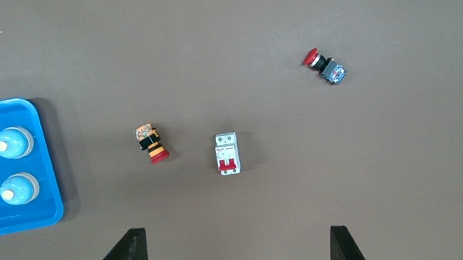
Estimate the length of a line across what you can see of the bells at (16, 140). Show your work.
Actual span ≈ 6.0 cm
Edge pixels: (16, 127), (16, 158)
Span in pixels = 158 - 127 = 31 px
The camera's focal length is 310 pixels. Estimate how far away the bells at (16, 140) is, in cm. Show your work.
Depth = focal length * actual span / span in pixels = 310 * 6.0 / 31 = 60.0 cm
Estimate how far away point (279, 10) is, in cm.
60.2
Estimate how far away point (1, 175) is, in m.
0.639
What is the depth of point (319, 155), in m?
0.638
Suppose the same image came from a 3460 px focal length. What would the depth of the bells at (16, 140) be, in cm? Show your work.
Depth = focal length * actual span / span in pixels = 3460 * 6.0 / 31 = 669.7 cm
